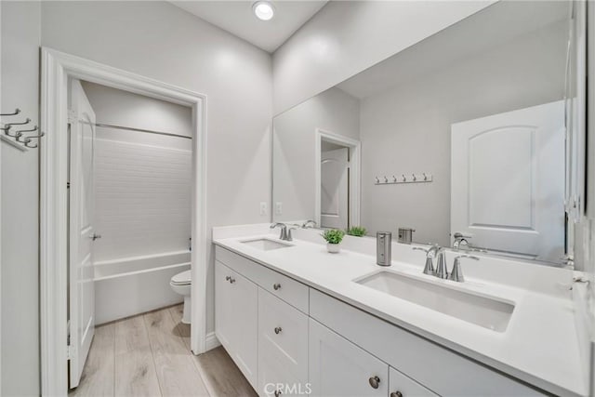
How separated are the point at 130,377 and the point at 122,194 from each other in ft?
6.32

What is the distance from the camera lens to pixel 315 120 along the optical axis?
184 cm

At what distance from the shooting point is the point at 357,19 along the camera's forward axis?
149 centimetres

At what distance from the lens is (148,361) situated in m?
1.72

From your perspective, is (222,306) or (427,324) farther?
(222,306)

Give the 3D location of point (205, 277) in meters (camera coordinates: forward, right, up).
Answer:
(1.87, -0.73, -0.63)

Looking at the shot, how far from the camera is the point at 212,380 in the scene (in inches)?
60.8

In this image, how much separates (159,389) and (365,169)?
188 centimetres

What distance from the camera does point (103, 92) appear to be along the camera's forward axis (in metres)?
2.58

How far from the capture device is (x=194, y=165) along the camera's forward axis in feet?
5.98

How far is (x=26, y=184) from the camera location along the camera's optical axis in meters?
1.13

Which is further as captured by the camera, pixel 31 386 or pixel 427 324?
pixel 31 386

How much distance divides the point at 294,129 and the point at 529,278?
5.65 feet

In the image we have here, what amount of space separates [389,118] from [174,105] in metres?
2.82

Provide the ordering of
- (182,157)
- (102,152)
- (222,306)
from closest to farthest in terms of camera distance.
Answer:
(222,306) → (102,152) → (182,157)

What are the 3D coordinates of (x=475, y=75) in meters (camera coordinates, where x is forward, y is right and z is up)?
(1.04, 0.79, 0.54)

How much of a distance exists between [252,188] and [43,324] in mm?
1500

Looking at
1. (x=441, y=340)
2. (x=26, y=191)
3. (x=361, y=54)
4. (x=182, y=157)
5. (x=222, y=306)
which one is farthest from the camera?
(x=182, y=157)

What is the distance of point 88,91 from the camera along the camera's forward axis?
252 cm

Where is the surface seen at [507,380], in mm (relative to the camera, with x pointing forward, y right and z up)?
(500, 446, -387)

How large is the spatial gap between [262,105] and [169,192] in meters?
1.76

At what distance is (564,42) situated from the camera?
2.71ft

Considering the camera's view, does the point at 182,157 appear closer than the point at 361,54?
No
